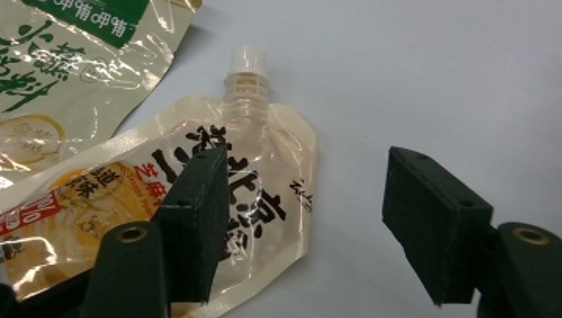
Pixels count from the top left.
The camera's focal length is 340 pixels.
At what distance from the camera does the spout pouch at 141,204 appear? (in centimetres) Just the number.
14.1
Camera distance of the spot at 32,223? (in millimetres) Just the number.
134
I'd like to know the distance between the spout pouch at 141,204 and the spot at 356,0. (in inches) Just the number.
7.2
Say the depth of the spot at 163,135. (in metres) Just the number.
0.164
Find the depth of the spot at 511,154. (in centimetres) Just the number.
16.3
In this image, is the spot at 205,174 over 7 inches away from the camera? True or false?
false
